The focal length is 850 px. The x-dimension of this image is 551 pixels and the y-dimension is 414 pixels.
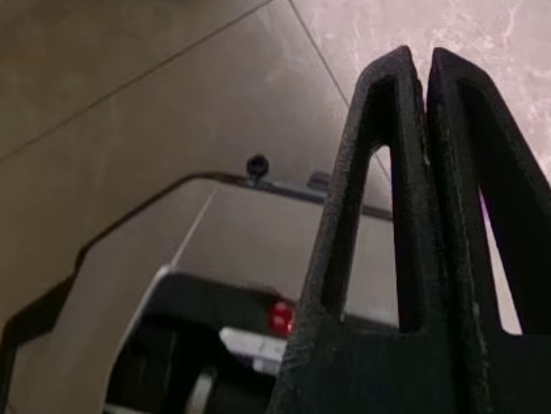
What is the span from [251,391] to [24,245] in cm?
43.3

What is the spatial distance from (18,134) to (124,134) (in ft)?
0.51

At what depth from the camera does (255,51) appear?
3.601ft

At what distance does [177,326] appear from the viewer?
94.5 centimetres

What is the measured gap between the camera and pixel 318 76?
3.546 feet

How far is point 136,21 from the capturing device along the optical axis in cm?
113.1

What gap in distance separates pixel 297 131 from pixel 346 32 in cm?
14.2

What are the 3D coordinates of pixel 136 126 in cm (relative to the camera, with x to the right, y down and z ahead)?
(-18.3, -11.0, 115.1)

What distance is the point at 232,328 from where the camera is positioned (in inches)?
35.17

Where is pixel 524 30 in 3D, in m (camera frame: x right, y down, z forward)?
(0.308, -0.217, 1.015)

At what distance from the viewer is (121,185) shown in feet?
3.83

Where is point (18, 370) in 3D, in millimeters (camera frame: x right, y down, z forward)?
(-280, 176, 992)

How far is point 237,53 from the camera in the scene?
1.10 meters

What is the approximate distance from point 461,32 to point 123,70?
44.9cm

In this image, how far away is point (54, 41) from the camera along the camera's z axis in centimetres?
116.1

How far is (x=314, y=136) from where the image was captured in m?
1.09
